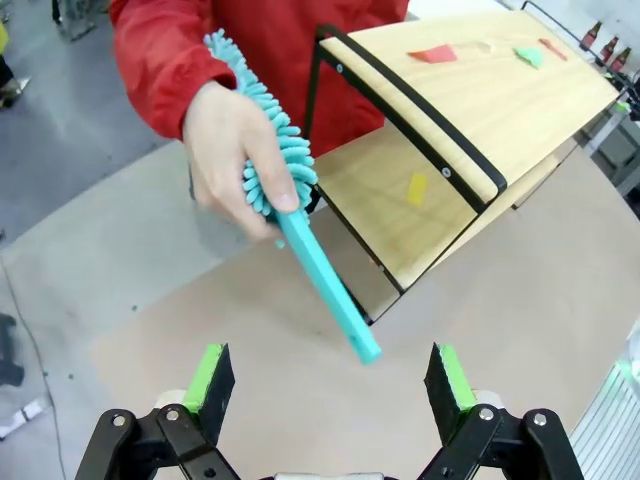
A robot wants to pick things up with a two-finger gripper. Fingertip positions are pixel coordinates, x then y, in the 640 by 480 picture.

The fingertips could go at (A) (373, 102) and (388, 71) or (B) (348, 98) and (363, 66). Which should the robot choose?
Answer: A

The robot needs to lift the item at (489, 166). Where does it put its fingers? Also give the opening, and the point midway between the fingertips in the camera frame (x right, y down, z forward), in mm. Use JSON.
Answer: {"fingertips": [[382, 121], [432, 101]], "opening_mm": 54, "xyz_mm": [60, -100, 251]}

